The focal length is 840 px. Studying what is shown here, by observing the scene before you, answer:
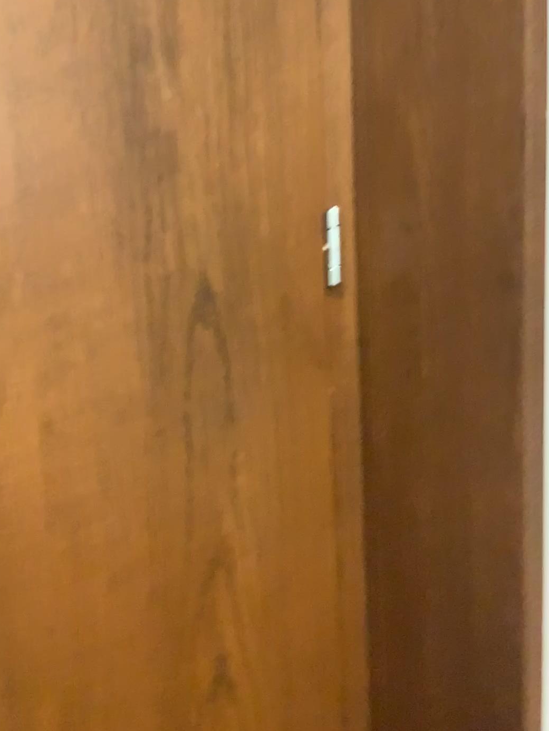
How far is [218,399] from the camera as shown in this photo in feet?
3.10

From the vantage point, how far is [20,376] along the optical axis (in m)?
0.85

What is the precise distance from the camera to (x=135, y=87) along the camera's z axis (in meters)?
0.86

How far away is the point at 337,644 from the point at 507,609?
0.93 ft

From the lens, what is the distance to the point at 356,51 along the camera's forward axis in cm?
94

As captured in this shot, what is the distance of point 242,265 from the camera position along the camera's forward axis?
935 mm

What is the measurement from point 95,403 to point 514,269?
44cm

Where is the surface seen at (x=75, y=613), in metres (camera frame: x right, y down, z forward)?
(-0.21, 0.27, 0.91)

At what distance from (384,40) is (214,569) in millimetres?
613

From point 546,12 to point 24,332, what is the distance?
0.57 meters

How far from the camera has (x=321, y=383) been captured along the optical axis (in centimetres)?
100

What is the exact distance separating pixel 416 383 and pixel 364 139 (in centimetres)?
28

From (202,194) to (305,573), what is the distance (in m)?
0.47

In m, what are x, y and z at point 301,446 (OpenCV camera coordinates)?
(0.03, 0.10, 0.99)

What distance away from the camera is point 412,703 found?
104 cm

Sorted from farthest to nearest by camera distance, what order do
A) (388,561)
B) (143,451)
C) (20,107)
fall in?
(388,561)
(143,451)
(20,107)

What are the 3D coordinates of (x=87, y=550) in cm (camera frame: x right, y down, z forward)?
(-20, 20, 91)

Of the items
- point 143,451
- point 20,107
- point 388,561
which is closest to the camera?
point 20,107

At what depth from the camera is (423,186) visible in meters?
0.86

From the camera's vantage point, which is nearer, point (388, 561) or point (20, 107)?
point (20, 107)

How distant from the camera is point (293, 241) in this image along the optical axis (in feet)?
3.14
